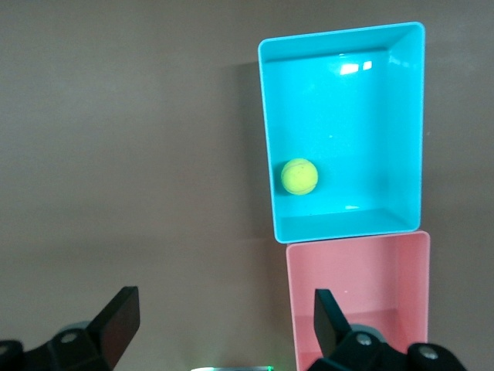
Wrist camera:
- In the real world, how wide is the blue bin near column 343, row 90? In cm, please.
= 25.8
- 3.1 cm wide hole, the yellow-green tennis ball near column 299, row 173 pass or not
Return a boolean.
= false
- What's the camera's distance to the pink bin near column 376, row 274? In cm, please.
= 61.8
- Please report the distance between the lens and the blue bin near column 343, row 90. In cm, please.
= 54.3
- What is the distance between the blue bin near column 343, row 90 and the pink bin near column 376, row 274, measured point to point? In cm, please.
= 37.7
